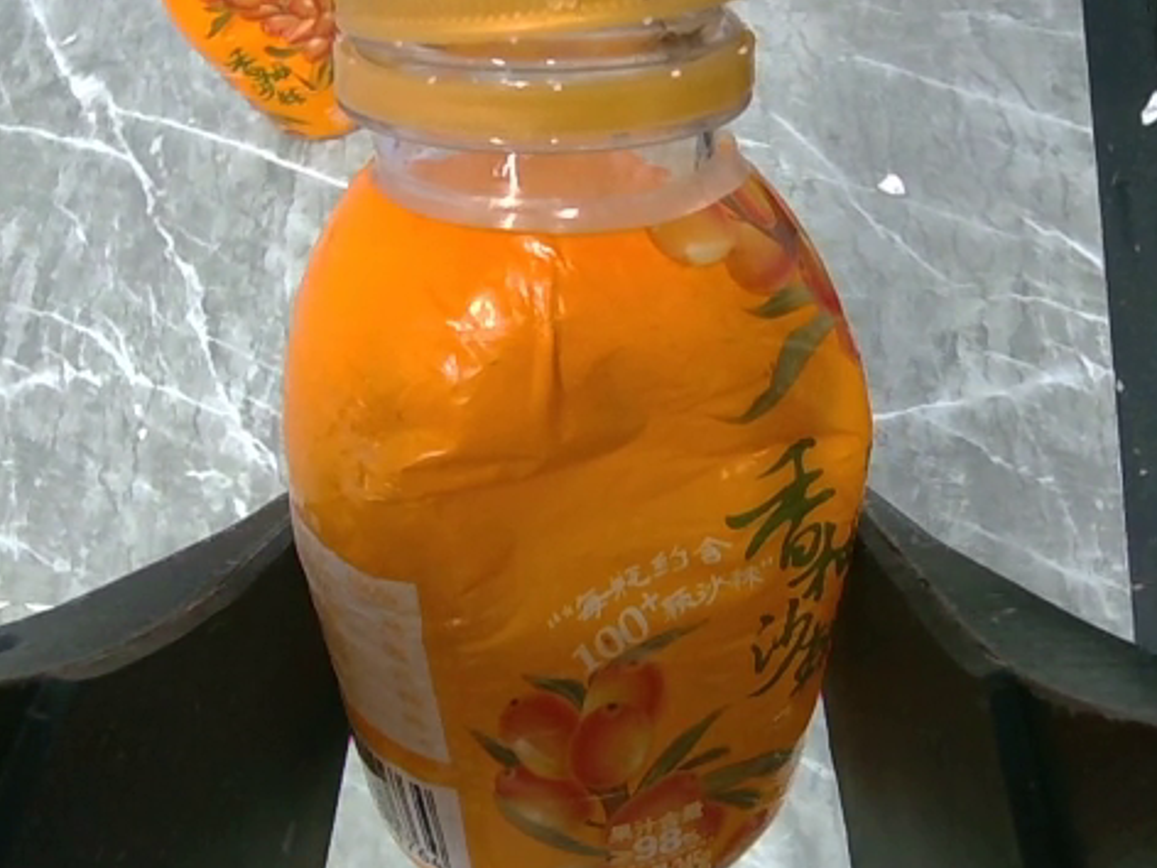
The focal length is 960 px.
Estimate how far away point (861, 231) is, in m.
0.353
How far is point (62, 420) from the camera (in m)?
0.384
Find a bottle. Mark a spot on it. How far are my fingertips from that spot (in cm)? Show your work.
Where the fingertips would meet: pixel (600, 485), depth ≈ 14.9 cm
Bottle: pixel (579, 420), depth ≈ 8.6 cm
Forward = object depth - fingertip depth = 8.6 - 14.9 = -6.3 cm
Right of the fingertips ≈ 0.1 cm
Down from the fingertips ≈ -1.3 cm
Total distance = sqrt(forward^2 + right^2 + down^2) = sqrt((-6.3)^2 + 0.1^2 + (-1.3)^2) = 6.4 cm
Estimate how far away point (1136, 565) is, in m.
0.308
